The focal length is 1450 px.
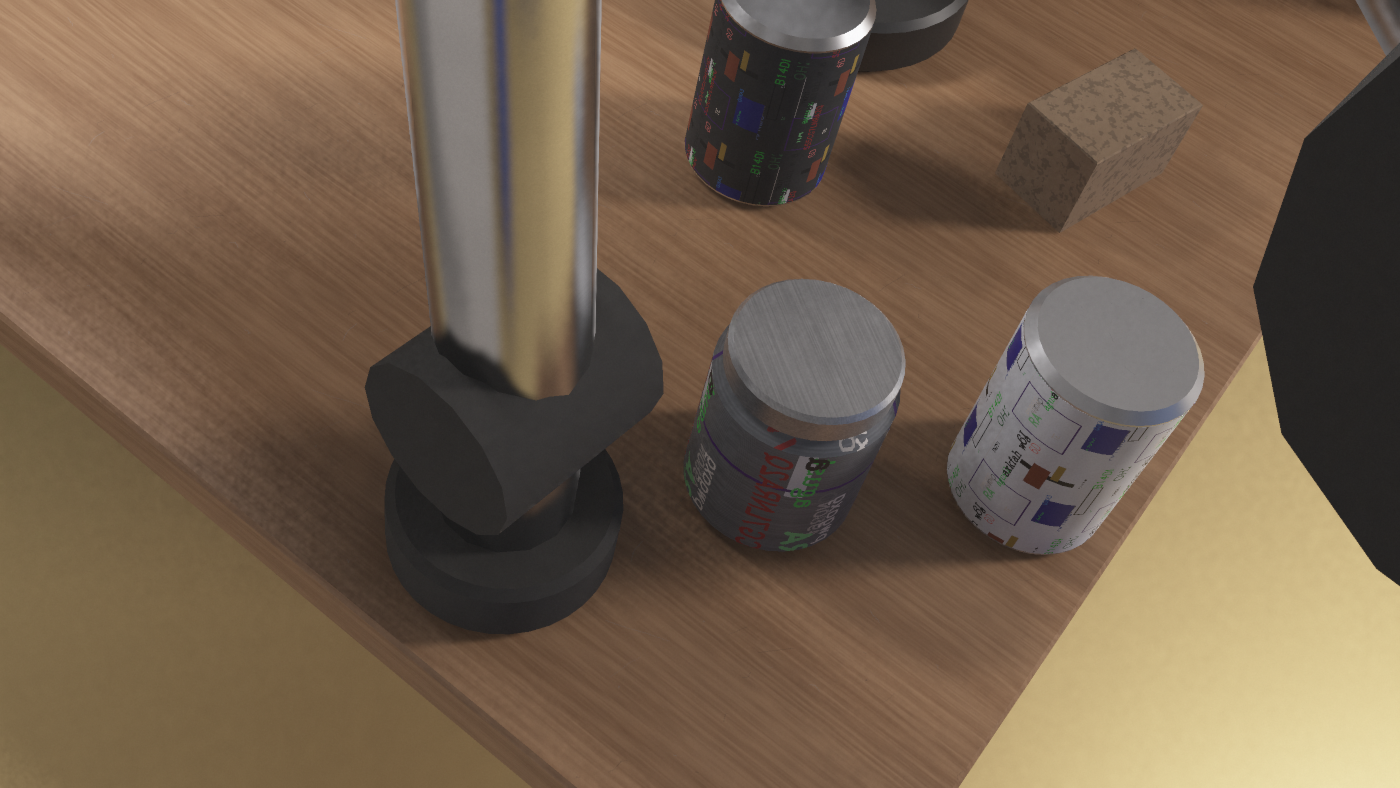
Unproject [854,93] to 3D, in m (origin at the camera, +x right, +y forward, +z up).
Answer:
(0.085, 0.792, 0.164)

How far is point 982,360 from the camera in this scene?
0.697 metres

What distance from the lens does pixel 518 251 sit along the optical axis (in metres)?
0.427

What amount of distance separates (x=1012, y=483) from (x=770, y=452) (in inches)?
4.53

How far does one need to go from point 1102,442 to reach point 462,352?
0.832 ft

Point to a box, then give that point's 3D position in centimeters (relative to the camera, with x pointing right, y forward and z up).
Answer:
(1096, 138), at (19.8, 72.4, 12.8)

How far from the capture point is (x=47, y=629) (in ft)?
4.805

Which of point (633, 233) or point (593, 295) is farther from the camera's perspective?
point (633, 233)

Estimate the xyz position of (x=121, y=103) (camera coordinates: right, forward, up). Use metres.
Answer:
(-0.280, 0.702, 0.141)

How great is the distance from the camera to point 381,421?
51.4 cm

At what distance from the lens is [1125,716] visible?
5.275 ft

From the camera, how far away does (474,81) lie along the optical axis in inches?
14.94

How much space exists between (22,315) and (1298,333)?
0.604 meters

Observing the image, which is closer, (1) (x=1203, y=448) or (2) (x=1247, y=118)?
(2) (x=1247, y=118)

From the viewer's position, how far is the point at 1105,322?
0.574 metres

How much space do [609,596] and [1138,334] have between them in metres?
0.237

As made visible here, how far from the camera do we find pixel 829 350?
557mm

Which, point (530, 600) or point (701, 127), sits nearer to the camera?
point (530, 600)
